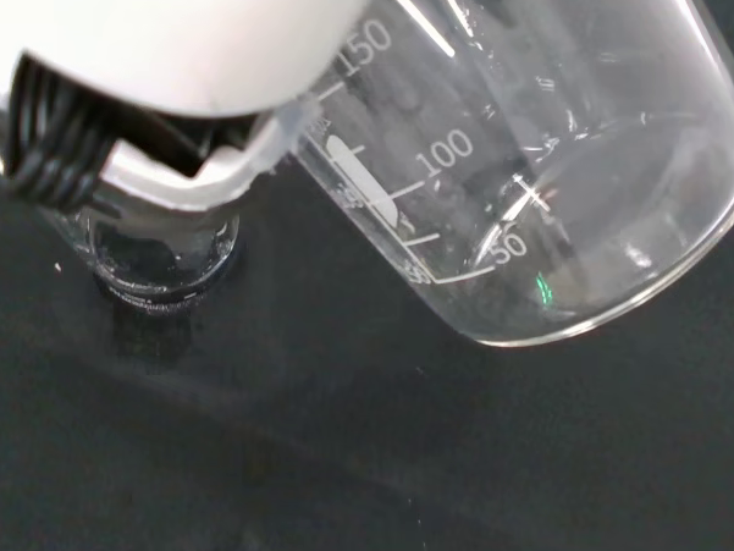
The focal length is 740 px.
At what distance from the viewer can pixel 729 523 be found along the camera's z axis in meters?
0.283

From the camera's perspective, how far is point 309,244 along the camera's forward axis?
1.034 feet

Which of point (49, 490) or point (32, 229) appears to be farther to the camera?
point (32, 229)

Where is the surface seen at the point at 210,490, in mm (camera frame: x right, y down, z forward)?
(-58, 80, 277)

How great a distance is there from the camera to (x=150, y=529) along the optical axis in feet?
0.887

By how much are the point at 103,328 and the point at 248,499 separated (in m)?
0.089

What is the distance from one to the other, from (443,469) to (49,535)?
0.144 meters

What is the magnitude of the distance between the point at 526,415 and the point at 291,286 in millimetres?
108

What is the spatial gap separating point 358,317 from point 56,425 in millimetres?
121

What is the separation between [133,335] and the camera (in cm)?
29.7

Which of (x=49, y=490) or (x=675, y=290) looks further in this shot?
(x=675, y=290)

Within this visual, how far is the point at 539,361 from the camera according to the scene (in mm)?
302

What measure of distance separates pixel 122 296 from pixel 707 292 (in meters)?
0.242

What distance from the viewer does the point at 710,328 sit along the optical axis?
0.311 m

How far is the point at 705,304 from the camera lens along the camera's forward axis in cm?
31.5

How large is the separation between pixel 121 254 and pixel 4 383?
0.065m

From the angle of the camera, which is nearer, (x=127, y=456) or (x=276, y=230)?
(x=127, y=456)

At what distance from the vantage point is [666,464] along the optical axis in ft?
0.951

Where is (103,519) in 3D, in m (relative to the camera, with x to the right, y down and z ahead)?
(-0.095, 0.088, 0.271)

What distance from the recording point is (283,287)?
1.009ft

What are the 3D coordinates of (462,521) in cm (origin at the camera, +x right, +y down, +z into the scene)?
(3.5, 9.1, 27.8)
